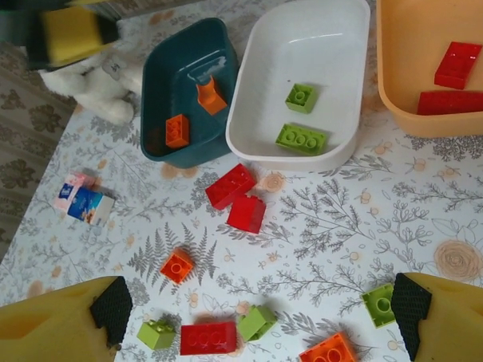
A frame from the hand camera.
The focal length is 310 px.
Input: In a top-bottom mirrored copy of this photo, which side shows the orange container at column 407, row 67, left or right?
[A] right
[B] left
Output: A
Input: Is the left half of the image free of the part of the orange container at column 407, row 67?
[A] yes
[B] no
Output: A
